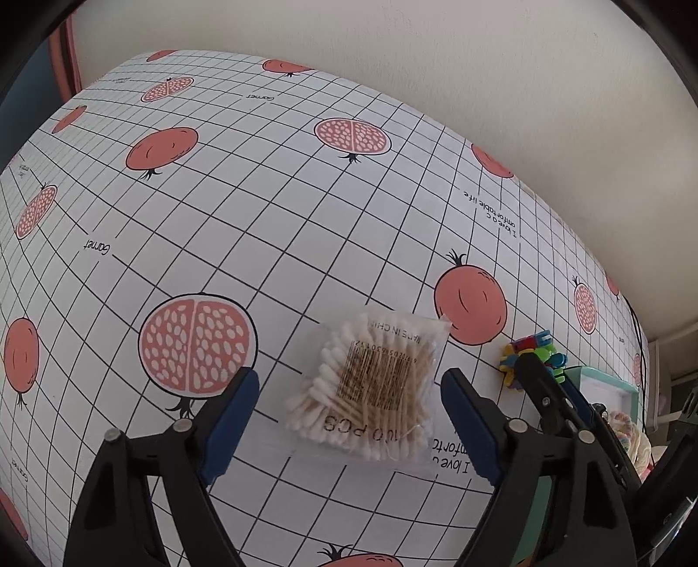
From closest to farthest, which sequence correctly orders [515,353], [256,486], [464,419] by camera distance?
[464,419], [256,486], [515,353]

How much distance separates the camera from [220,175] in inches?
6.57

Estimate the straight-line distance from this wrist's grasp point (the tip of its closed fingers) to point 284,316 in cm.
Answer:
4.6

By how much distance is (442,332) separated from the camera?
0.448 feet

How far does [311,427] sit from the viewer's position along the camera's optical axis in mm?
108

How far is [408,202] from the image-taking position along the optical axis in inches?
7.80

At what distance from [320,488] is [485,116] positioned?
0.434m

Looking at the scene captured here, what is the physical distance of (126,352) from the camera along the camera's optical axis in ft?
0.374

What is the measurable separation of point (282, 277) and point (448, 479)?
164mm

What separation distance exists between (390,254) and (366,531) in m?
0.177

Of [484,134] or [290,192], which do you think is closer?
[290,192]

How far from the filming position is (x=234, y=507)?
0.103m

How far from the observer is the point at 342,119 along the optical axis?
0.723ft

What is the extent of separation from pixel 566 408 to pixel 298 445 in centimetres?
14.1

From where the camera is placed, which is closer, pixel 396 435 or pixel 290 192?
pixel 396 435

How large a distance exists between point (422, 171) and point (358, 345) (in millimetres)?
183

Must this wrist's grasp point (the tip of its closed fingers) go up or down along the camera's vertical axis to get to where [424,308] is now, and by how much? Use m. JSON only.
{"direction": "up", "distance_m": 0.030}

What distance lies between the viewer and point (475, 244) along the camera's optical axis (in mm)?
202

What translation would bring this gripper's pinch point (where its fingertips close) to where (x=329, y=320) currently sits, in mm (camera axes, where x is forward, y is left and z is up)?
(21, 10, 24)

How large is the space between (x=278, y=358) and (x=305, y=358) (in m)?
0.015

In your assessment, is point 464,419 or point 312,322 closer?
point 464,419

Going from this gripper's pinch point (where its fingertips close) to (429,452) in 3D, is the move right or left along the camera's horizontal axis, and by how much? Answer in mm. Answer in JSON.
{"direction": "right", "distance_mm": 49}

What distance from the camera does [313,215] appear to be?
173mm

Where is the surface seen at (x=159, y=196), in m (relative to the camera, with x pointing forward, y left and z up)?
(0.150, 0.139, 0.077)

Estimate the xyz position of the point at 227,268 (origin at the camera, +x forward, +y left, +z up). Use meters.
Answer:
(0.147, 0.071, 0.019)

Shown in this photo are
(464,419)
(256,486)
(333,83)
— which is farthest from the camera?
(333,83)

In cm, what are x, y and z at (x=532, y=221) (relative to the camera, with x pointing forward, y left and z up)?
(24.5, -21.2, 9.1)
